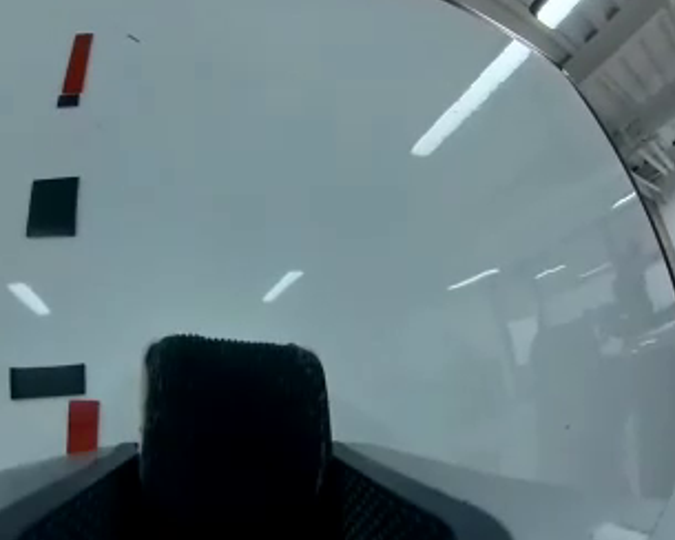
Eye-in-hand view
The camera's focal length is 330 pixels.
> Taking depth into account, what's the distance between the spot at (448, 69) and the spot at (521, 204), in inches? Reply in plain English.
Best guess: 5.8 in.
> Is the camera closer to the spot at (116, 244) than to the spot at (116, 434)? Yes or no?
No
> Estimate the camera's range to the spot at (521, 204). (in inches) Reply in plain English.
Estimated at 10.3 in.
> Depth ordering question: the spot at (448, 69) in front of the spot at (87, 372) relative to the camera? Yes or no?
No
